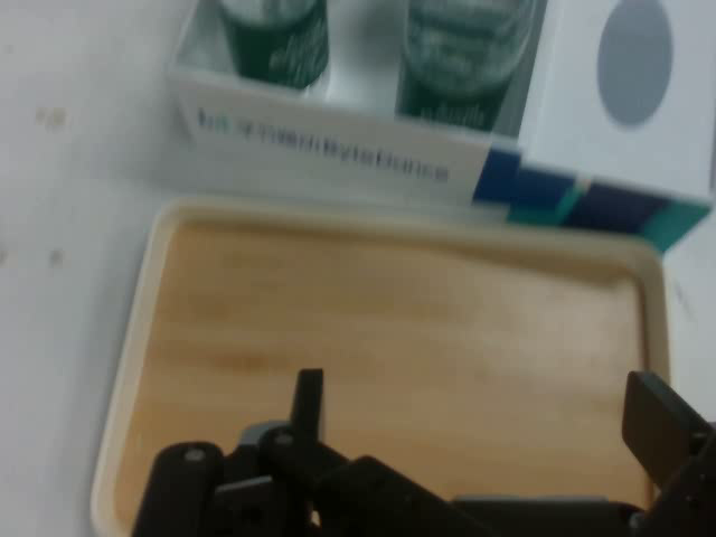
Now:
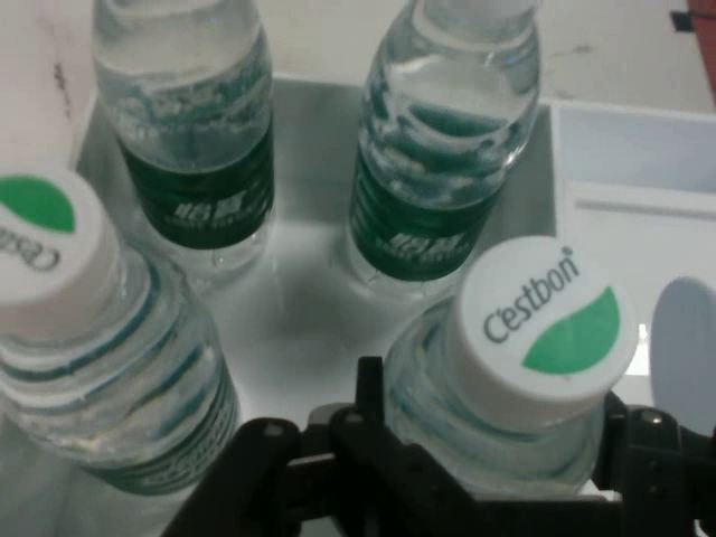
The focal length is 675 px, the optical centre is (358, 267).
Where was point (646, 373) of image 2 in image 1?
[597, 44]
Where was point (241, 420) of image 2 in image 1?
[328, 80]
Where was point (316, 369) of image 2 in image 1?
[383, 65]
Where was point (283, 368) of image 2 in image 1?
[361, 61]
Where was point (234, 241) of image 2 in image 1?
out of view
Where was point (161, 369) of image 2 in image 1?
out of view
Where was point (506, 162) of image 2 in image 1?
out of view
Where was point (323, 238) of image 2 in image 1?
out of view
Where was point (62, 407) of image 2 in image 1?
out of view
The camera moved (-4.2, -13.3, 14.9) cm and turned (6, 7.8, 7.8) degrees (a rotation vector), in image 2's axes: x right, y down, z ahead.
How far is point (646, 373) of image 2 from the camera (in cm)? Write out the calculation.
Match in image 1: (597, 44)
Lens distortion: small
Without the rotation = (597, 44) rotated by (-6, -7.8, -7.8) degrees = (467, 104)
Shift in y = 104 - 373 = -269 px
Pixels from centre = 104 - 267 = -163 px
Depth = (focal length · move down - pixels from centre · move ahead) / shift = (675 · (-13.3) - (-163) · 14.9) / (-269) = (-8977.5 - (-2428.7)) / (-269) = -6548.8 / (-269) = 24.3 cm
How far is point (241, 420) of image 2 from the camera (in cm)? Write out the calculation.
Match in image 1: (328, 80)
Lens distortion: small
Without the rotation = (328, 80) rotated by (-6, -7.8, -7.8) degrees = (216, 163)
Shift in y = 163 - 420 = -257 px
Pixels from centre = 163 - 267 = -104 px
Depth = (focal length · move down - pixels from centre · move ahead) / shift = (675 · (-13.3) - (-104) · 14.9) / (-257) = (-8977.5 - (-1549.6)) / (-257) = -7427.9 / (-257) = 28.9 cm
